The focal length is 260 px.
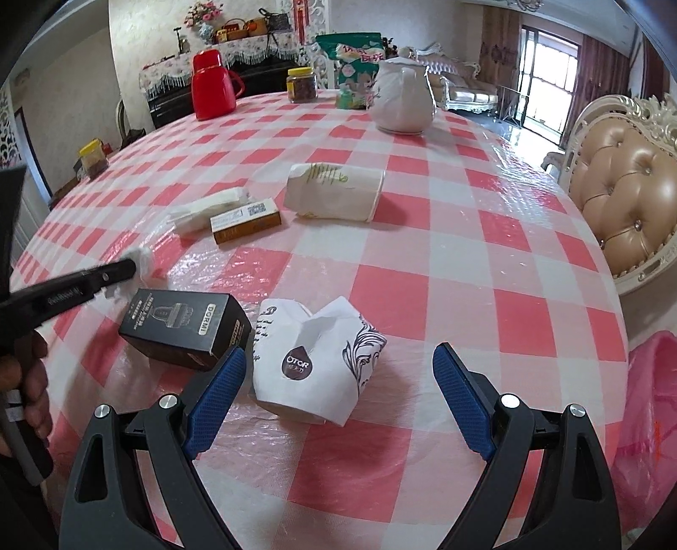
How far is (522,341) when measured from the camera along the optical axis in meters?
0.15

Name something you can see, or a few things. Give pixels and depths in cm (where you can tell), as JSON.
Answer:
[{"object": "small tan box", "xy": [246, 220], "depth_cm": 22.3}, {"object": "crushed white paper cup", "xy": [315, 360], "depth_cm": 10.5}, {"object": "folded white wrapper", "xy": [207, 210], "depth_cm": 23.1}, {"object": "black carton", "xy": [186, 328], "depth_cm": 12.4}, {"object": "red flask", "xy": [212, 85], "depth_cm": 54.1}, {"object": "pink plastic bag", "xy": [652, 406]}]

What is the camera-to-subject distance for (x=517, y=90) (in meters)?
3.15

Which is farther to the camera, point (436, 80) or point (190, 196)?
point (436, 80)

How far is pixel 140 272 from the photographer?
0.18 m

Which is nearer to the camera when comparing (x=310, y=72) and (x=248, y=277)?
(x=248, y=277)

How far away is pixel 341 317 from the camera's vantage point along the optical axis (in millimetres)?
126

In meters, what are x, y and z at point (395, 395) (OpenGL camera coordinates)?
(0.031, -0.067, -0.137)

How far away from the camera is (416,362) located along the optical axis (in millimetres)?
150

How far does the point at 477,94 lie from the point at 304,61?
3.00 metres

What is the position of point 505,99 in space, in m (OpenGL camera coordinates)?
(3.202, 3.497, -3.396)

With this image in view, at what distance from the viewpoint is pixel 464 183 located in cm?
29.4

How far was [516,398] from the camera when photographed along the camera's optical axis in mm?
65

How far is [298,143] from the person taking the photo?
388 mm

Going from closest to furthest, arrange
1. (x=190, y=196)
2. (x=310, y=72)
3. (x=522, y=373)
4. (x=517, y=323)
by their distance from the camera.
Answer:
(x=522, y=373) → (x=517, y=323) → (x=190, y=196) → (x=310, y=72)

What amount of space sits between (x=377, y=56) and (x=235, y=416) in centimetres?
71.5

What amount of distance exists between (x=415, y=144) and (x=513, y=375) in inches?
14.83

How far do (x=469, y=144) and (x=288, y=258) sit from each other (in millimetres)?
413
